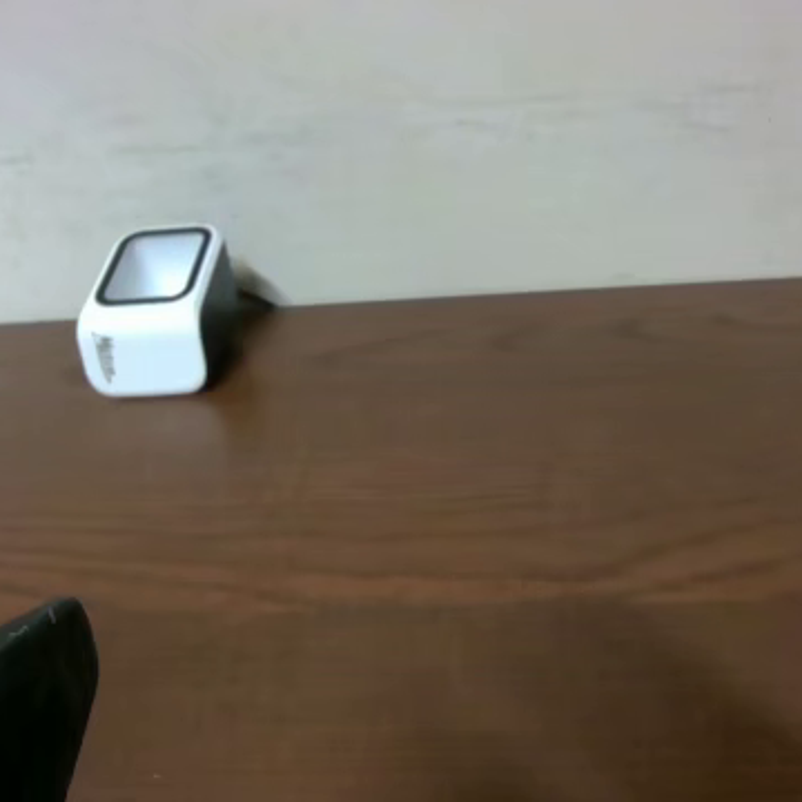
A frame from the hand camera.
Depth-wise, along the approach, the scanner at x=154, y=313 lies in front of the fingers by thirty-nine centimetres.
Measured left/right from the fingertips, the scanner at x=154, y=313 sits twenty centimetres left.
